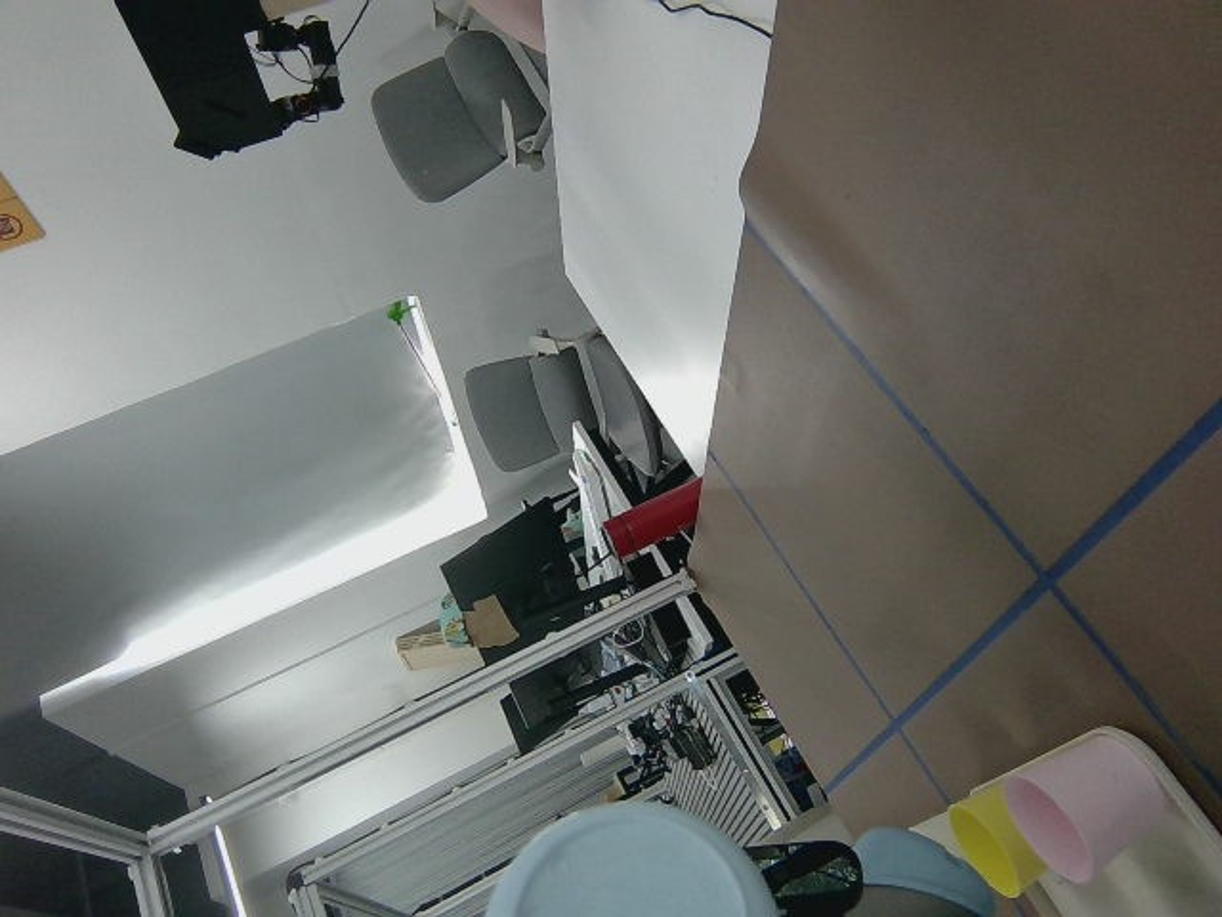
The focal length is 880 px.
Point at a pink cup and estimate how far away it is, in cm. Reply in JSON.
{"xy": [1093, 797], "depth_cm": 56.8}
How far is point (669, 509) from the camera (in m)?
1.37
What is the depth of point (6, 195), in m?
2.38
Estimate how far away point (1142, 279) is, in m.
0.45
